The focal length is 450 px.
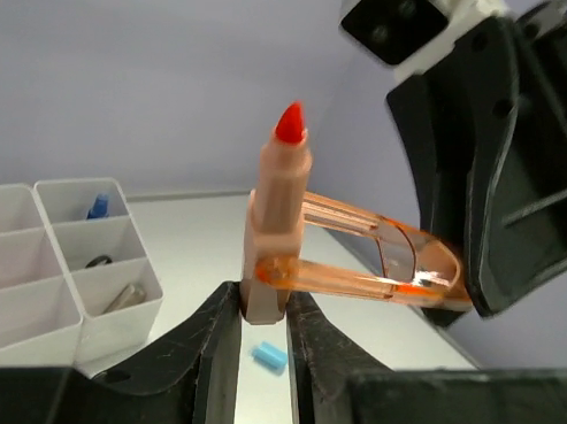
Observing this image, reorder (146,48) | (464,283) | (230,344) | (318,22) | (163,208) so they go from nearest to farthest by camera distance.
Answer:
(230,344) < (464,283) < (146,48) < (163,208) < (318,22)

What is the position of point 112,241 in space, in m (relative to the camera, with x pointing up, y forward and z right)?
(-0.035, 0.522, -0.200)

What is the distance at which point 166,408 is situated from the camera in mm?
43

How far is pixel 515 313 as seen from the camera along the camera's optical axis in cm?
73.7

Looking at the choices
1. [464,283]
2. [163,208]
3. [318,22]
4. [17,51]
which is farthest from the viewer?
[318,22]

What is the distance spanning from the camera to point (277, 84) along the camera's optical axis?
2.801ft

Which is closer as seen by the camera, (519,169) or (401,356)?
(519,169)

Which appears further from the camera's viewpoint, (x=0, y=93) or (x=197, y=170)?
(x=197, y=170)

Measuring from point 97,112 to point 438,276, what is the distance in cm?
63.8

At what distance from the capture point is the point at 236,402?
0.088 m

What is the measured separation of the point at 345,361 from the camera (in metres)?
0.081

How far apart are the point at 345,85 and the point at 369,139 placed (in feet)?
0.420

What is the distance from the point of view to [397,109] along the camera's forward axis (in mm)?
212

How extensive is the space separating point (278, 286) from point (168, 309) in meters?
0.502

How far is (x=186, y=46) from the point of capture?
0.692m

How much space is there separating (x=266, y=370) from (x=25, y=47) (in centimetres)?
49.2

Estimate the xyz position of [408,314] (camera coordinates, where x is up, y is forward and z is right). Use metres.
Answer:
(-0.181, 0.783, 0.221)

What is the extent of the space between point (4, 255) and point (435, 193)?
0.423 m

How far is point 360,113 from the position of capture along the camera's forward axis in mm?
933

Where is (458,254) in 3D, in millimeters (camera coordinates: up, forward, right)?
(-13, 141, 55)

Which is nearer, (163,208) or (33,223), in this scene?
(33,223)

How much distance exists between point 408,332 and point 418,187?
61.5 cm

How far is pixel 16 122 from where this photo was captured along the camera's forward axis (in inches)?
23.55
